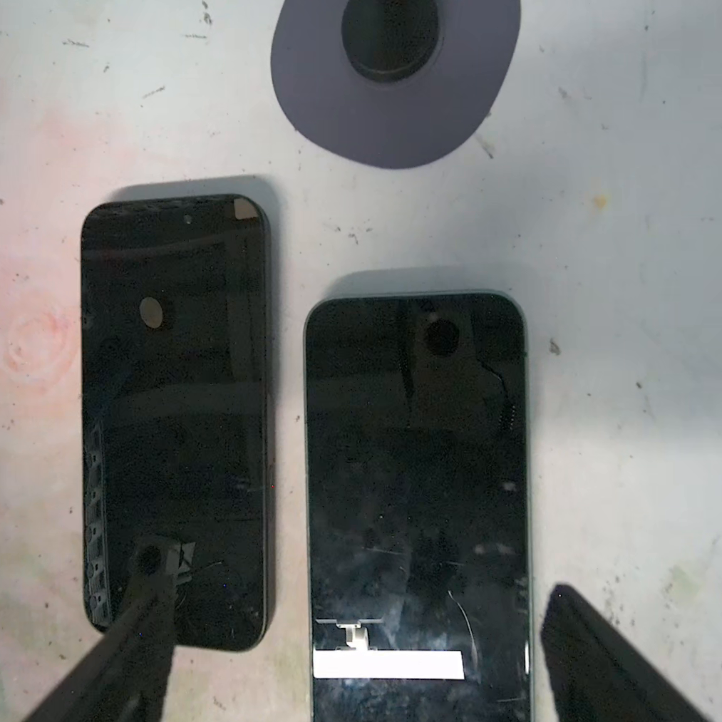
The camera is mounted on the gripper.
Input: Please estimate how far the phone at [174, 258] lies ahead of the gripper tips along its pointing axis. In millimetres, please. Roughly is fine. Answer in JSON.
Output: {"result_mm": 101}
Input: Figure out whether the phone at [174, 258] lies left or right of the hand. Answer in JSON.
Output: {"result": "left"}
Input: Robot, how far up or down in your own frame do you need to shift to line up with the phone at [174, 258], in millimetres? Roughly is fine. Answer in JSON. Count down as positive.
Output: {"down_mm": -34}
